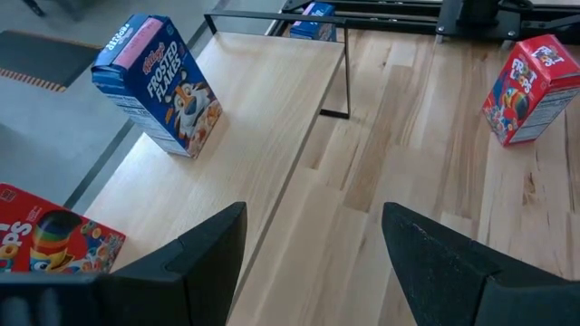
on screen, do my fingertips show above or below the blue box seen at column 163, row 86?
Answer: below
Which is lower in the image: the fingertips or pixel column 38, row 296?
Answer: pixel column 38, row 296
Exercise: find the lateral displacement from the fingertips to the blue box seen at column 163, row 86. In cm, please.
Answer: 12 to the left
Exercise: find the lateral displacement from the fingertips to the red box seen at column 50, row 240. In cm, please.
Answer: 19 to the left
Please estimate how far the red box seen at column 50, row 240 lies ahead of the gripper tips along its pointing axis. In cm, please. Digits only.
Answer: 9
